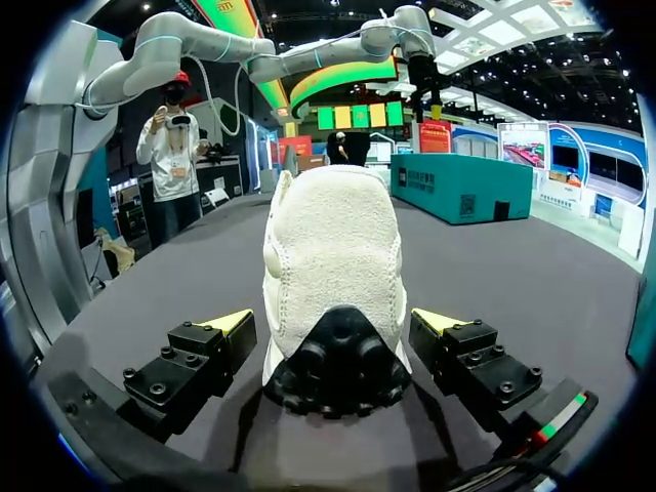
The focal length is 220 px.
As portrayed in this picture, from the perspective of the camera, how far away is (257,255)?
0.307m

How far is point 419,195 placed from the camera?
0.512m

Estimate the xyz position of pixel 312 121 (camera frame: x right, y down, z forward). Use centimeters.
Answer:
(-69.9, -388.6, 667.0)

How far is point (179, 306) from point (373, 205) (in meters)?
0.227

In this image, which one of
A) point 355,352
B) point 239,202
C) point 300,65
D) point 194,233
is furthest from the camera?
point 239,202

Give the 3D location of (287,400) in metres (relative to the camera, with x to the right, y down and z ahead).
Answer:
(-0.024, 0.087, 0.089)

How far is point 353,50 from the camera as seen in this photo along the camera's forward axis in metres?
0.479

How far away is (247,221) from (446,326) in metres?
0.491

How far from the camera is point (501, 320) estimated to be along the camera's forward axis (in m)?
0.138

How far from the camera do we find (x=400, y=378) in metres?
0.095

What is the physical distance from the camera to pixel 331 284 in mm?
71

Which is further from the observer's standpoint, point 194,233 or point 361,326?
point 194,233

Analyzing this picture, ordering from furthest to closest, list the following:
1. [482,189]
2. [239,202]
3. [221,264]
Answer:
[239,202], [482,189], [221,264]

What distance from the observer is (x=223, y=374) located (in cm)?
7.3

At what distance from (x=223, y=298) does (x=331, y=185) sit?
0.632 ft

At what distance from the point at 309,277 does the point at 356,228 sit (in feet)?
0.075

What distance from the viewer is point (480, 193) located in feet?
1.194

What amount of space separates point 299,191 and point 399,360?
9.7 cm

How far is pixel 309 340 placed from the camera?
69 millimetres

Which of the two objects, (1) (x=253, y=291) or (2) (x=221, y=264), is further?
(2) (x=221, y=264)

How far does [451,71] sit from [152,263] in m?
7.094

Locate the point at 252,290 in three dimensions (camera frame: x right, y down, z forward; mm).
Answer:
(-87, 60, 220)

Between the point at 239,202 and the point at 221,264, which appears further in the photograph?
the point at 239,202
